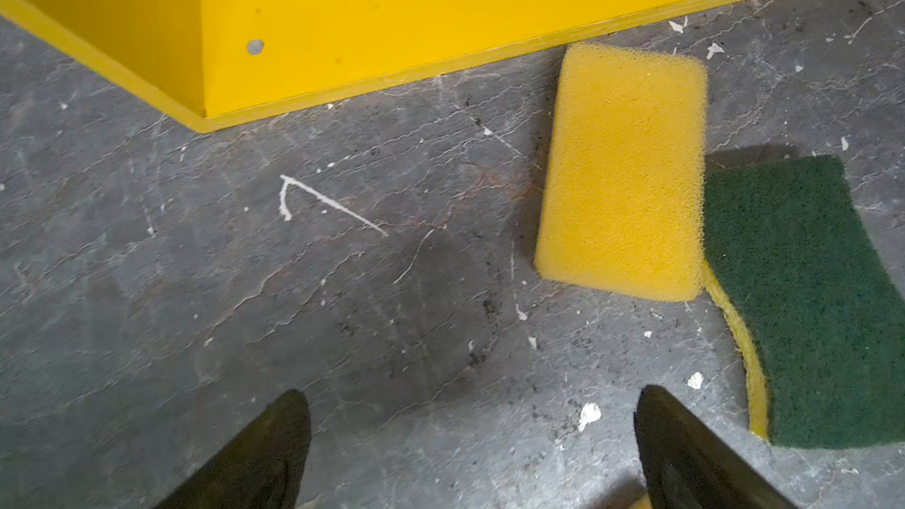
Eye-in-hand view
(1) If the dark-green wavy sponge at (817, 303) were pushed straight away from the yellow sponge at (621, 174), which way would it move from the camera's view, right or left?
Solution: right
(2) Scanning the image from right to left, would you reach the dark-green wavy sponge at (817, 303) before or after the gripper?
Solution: before
